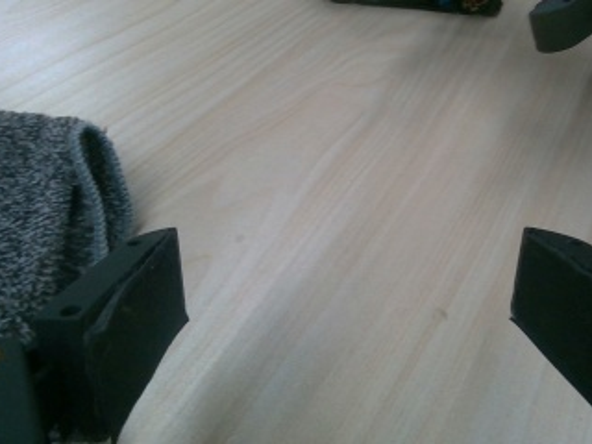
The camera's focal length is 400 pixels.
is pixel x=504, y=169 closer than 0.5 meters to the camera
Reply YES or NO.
YES
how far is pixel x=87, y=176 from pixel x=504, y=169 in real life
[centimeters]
18.9 centimeters
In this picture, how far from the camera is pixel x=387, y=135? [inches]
8.1 inches
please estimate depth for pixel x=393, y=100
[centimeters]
22.0 centimeters
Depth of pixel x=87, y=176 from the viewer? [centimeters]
14.0 centimeters
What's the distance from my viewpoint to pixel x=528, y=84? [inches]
9.5 inches
